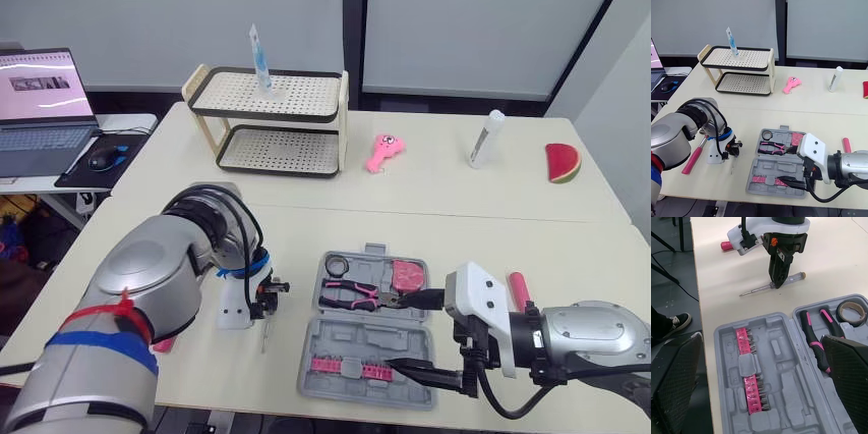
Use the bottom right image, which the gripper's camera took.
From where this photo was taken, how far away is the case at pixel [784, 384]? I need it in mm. 228 millimeters
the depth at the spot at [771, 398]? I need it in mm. 226 millimeters
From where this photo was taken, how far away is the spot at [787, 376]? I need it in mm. 232 millimeters
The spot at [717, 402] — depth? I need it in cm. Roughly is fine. 24 centimeters
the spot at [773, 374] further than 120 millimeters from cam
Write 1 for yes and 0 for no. 1
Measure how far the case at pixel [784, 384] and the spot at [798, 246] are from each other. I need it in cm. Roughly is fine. 20 centimeters
